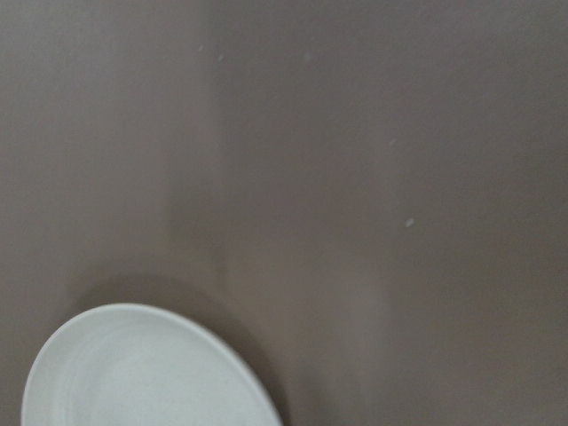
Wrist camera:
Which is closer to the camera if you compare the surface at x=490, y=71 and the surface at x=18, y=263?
the surface at x=490, y=71
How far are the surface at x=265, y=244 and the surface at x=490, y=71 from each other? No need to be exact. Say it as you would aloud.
fourteen centimetres
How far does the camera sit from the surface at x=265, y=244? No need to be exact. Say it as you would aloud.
twenty-four centimetres
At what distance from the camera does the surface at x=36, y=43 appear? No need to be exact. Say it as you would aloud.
twenty-eight centimetres
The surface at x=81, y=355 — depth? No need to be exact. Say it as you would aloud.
twenty-eight centimetres
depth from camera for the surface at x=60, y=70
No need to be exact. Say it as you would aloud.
twenty-seven centimetres
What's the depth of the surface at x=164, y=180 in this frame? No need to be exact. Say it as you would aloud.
twenty-five centimetres
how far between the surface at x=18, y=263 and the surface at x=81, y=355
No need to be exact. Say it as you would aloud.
nine centimetres
